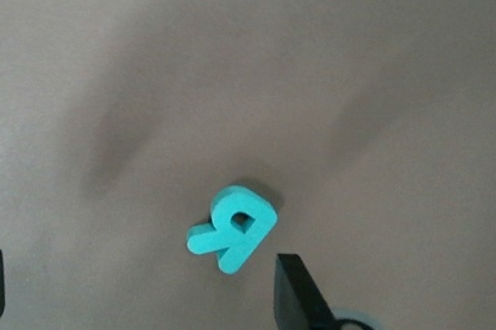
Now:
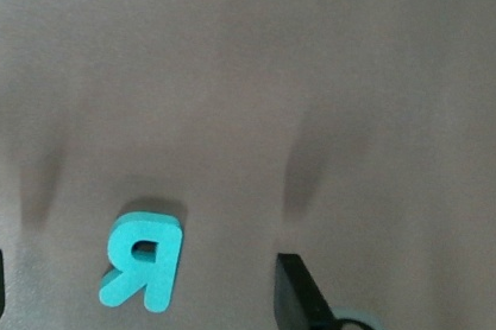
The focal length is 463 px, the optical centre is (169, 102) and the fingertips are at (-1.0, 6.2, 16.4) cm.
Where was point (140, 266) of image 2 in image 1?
[231, 232]
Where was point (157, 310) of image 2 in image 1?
[228, 272]
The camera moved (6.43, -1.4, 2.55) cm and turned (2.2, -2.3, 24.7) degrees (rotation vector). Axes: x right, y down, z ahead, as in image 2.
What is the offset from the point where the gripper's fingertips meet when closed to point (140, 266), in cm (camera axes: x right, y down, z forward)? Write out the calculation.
Match in image 1: (231, 232)
Lens distortion: small
With the camera's turn undone = (231, 232) rotated by (-2.2, 2.3, -24.7) degrees = (304, 209)
Shift in x = 304 - 140 = 164 px
Pixels from centre = 304 - 169 = 135 px
Depth = (focal length * move right - pixels from centre * move ahead) / shift = (463 * 6.43 - 135 * 2.55) / 164 = (2977.09 - 344.25) / 164 = 2632.84 / 164 = 16.1 cm
Right of the camera = (x - centre x) * depth / focal length = (140 - 169) * 16.1 / 463 = -1.0 cm
Down from the camera = (y - centre y) * depth / focal length = (266 - 102) * 16.1 / 463 = 5.7 cm
Offset = (right, down, depth) - fingertips = (-1.0, 5.7, 16.1) - (-1.0, 6.2, 16.4) = (0.0, -0.5, -0.3) cm
Between the fingers? yes
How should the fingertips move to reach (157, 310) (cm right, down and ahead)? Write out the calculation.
Match in image 1: (228, 272)
Lens distortion: small
With the camera's turn undone = (228, 272) rotated by (-2.2, 2.3, -24.7) degrees = (319, 248)
Shift in x = 319 - 157 = 162 px
Pixels from centre = 319 - 169 = 150 px
Depth = (focal length * move right - pixels from centre * move ahead) / shift = (463 * 6.43 - 150 * 2.55) / 162 = (2977.09 - 382.5) / 162 = 2594.59 / 162 = 16.0 cm
Right of the camera = (x - centre x) * depth / focal length = (157 - 169) * 16.0 / 463 = -0.4 cm
Down from the camera = (y - centre y) * depth / focal length = (310 - 102) * 16.0 / 463 = 7.2 cm
Offset = (right, down, depth) - fingertips = (-0.4, 7.2, 16.0) - (-1.0, 6.2, 16.4) = (0.6, 1.0, -0.4) cm
Between the fingers? maybe
